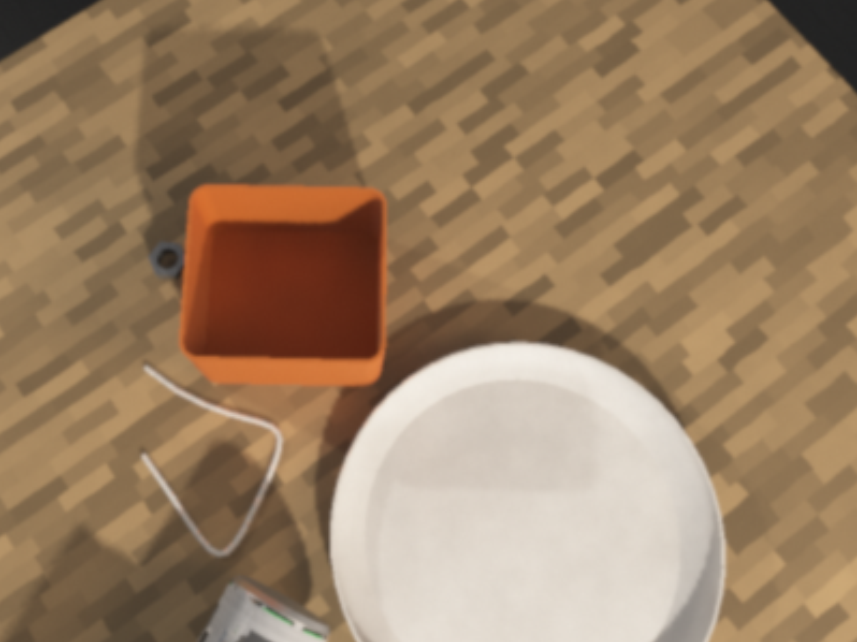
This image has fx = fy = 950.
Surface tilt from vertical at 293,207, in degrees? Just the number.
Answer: 0
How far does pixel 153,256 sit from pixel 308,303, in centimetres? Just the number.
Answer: 12
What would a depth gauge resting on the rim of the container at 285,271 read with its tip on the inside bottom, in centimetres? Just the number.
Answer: 9
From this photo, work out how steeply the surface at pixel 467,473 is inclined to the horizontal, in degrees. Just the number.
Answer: 0
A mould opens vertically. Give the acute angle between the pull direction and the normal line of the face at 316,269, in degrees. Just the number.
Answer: 0
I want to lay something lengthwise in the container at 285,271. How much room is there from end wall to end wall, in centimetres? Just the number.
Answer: 13
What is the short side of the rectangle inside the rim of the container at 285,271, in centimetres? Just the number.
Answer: 12
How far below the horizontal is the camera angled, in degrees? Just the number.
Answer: 77
